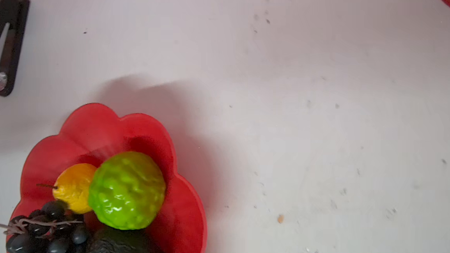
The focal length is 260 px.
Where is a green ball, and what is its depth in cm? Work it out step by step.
Pixel: (127, 186)
Edges: (93, 176), (162, 203)
Apparent size = √((162 − 93)² + (203 − 176)²) = 74 px
Physical size ≈ 7.0 cm
Distance from the camera = focal length × physical size ÷ apparent size = 260 × 7.0 ÷ 74 = 24.6 cm
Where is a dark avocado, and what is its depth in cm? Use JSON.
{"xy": [114, 245], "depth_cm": 25.6}
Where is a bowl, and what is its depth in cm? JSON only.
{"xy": [96, 135], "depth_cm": 31.1}
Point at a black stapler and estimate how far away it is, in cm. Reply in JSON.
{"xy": [7, 9], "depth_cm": 41.1}
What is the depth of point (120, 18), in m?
0.363
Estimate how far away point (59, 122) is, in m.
0.376
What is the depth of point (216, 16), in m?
0.312
